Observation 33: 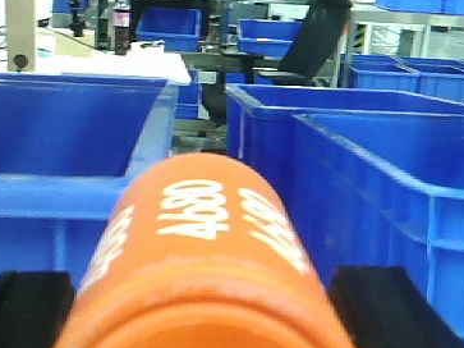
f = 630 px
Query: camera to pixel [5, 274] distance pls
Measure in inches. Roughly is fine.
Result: 4 inches.
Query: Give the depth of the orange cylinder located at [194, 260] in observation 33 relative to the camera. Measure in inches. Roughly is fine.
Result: 3 inches.
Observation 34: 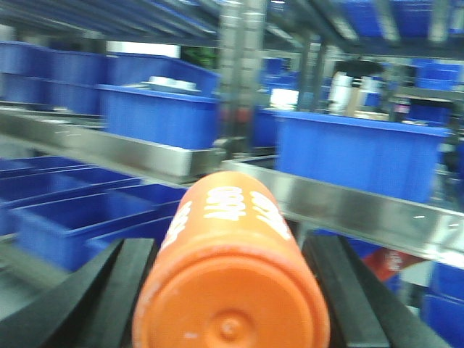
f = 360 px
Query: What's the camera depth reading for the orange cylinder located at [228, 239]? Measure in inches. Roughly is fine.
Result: 3 inches.
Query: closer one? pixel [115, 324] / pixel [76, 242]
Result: Pixel [115, 324].
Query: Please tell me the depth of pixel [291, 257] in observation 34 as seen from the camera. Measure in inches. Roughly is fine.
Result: 3 inches.
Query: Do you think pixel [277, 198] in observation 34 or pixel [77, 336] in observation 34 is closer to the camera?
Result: Pixel [77, 336] in observation 34.
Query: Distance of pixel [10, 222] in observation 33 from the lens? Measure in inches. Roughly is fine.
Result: 11 inches.
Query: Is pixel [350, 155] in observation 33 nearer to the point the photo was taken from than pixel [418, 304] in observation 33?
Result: No.
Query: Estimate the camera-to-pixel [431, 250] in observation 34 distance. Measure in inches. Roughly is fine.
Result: 28 inches.
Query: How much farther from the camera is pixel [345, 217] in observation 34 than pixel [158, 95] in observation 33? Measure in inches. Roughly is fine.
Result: 5 inches.
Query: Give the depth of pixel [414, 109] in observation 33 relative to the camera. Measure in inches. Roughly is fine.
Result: 42 inches.
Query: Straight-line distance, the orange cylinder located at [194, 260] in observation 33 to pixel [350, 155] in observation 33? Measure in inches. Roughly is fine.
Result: 16 inches.
